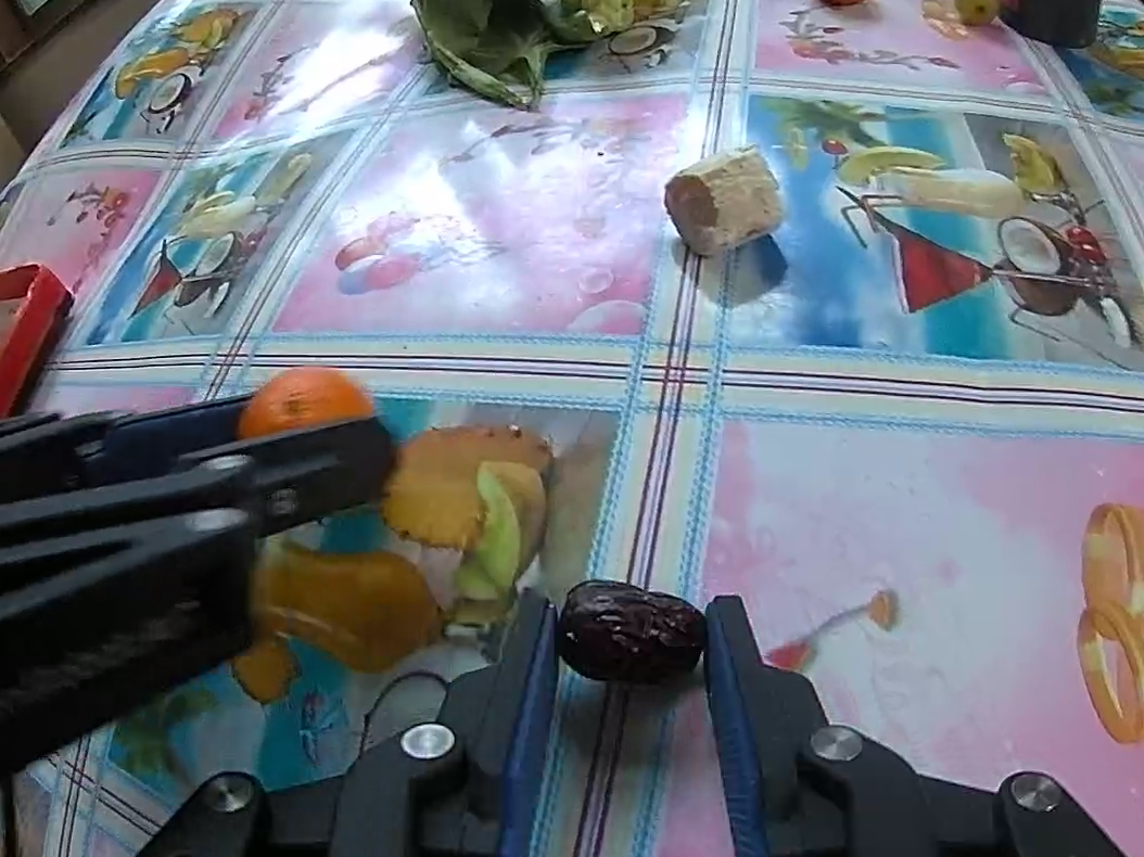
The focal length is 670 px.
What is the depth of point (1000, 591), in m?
0.121
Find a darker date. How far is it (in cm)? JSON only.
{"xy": [631, 635], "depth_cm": 11.2}
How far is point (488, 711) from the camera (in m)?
0.082
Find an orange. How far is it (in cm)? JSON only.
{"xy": [293, 399], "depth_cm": 13.6}
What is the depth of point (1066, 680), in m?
0.108
